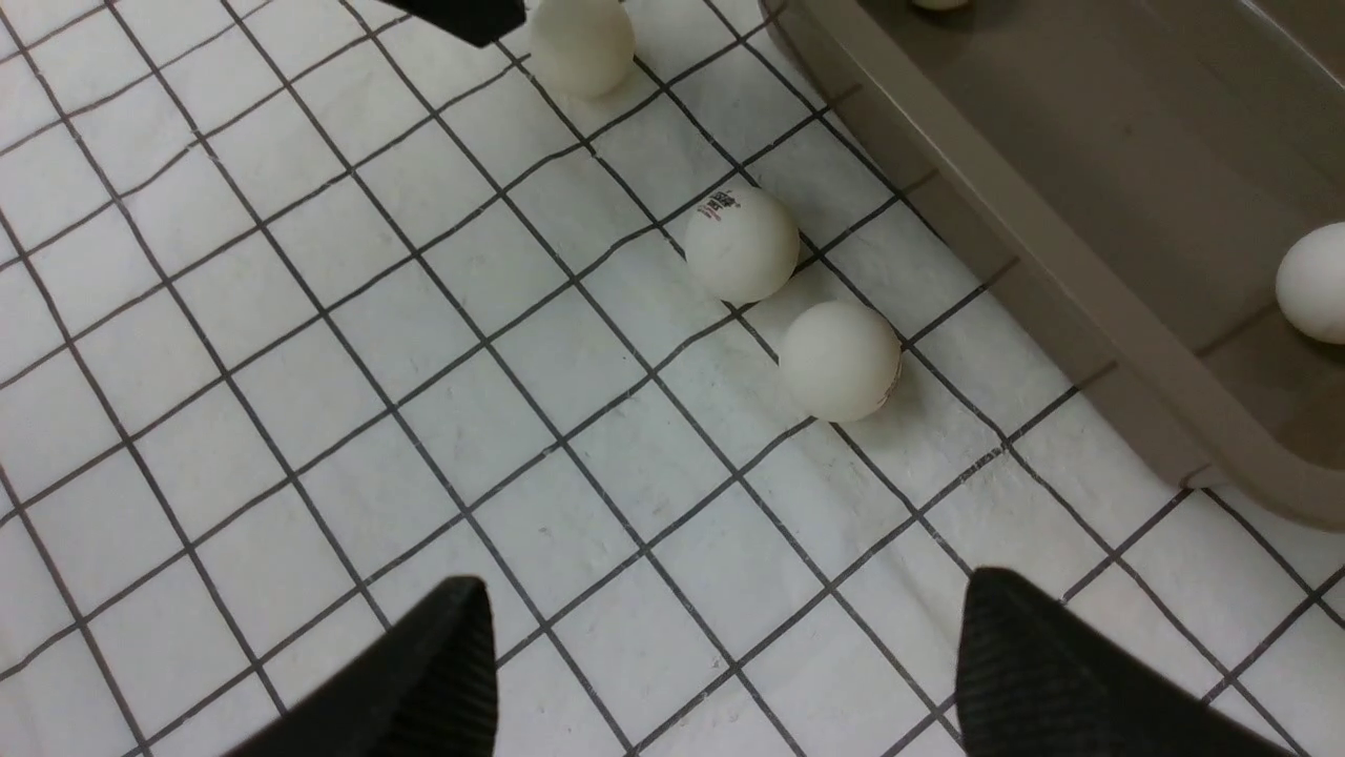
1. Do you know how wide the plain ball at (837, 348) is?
Roughly 39 mm
